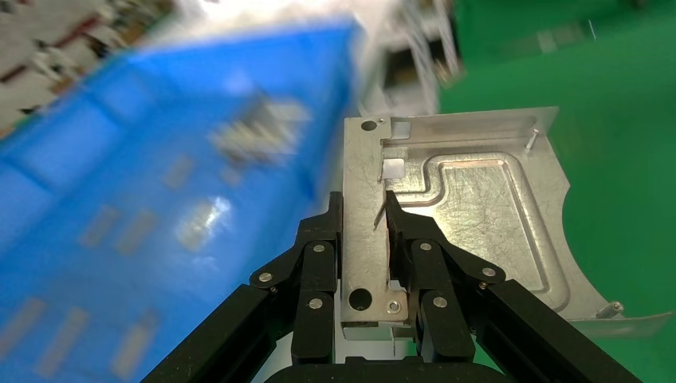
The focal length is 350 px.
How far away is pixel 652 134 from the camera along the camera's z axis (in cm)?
46.5

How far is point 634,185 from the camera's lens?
17.02 inches

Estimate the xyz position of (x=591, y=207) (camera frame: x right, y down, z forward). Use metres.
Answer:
(0.322, 0.014, 0.437)

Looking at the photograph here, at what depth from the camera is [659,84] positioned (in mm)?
510

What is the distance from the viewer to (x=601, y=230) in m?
0.415

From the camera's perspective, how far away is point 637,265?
14.79 inches

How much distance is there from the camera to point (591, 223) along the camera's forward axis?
425 mm

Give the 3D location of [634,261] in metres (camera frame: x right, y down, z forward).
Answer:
(0.326, 0.072, 0.379)

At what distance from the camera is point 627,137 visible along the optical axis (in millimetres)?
478

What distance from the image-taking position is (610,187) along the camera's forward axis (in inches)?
17.49

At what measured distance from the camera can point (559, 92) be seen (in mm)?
584
